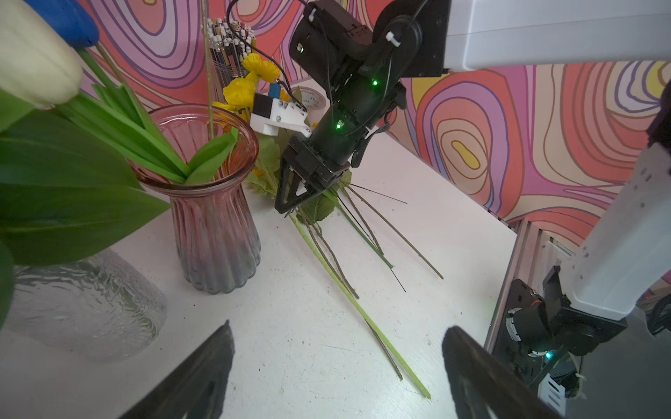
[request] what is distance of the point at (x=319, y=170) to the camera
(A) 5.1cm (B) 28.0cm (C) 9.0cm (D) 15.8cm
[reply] B
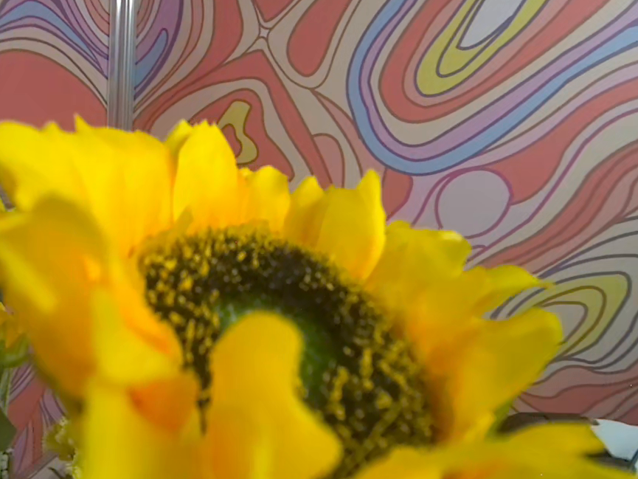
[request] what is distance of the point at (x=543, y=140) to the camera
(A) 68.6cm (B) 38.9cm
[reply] A
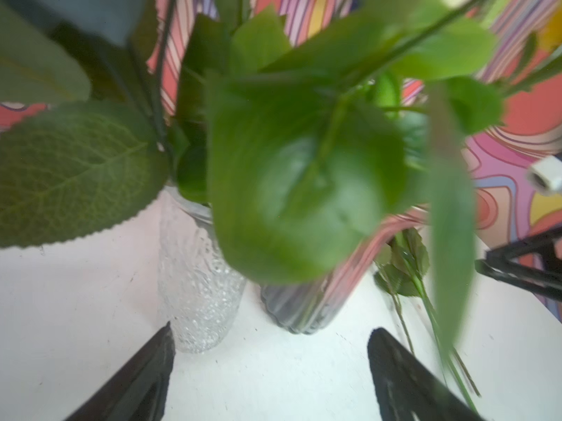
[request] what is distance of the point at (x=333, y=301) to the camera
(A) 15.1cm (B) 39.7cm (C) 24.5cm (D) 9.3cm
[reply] C
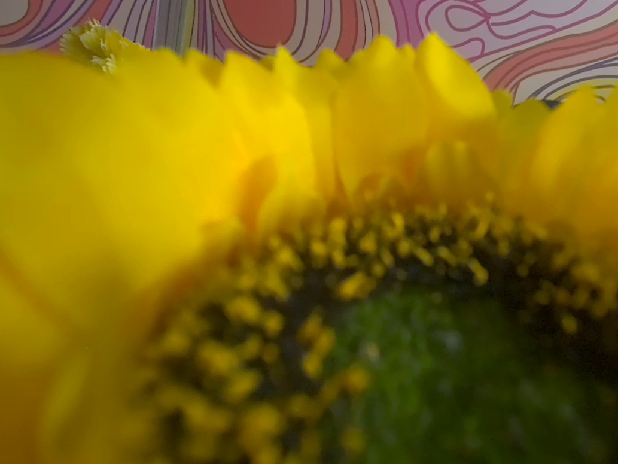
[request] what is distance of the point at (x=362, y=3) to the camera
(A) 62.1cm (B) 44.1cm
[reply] A
